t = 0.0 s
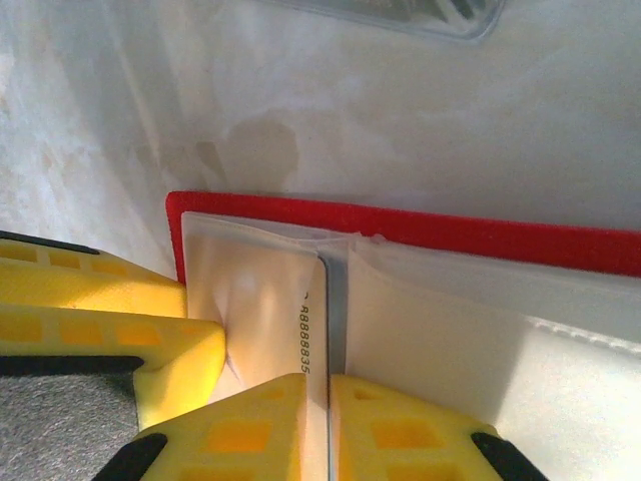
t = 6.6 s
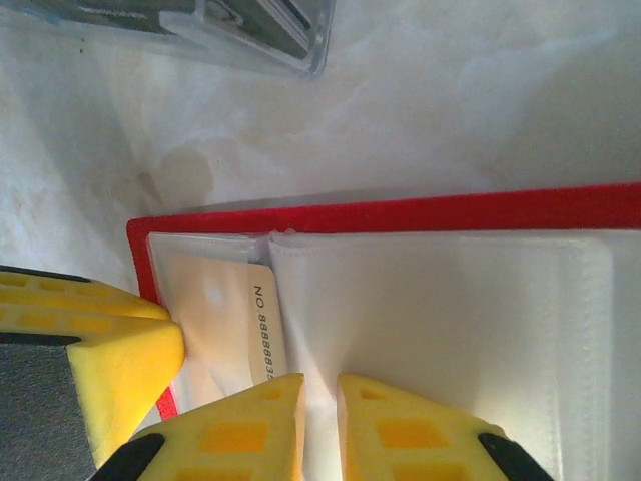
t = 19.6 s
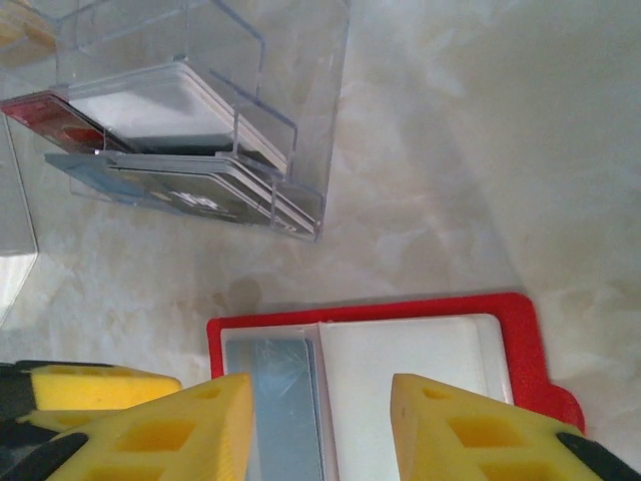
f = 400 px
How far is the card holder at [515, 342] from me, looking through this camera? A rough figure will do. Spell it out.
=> five inches
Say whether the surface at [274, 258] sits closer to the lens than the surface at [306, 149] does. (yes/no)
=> no
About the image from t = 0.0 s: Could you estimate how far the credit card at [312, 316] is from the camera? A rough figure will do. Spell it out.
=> four inches
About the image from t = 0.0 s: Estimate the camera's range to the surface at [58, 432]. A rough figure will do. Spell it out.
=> three inches
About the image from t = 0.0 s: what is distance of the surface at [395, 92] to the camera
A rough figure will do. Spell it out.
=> three inches
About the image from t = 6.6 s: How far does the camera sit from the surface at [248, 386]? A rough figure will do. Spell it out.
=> four inches
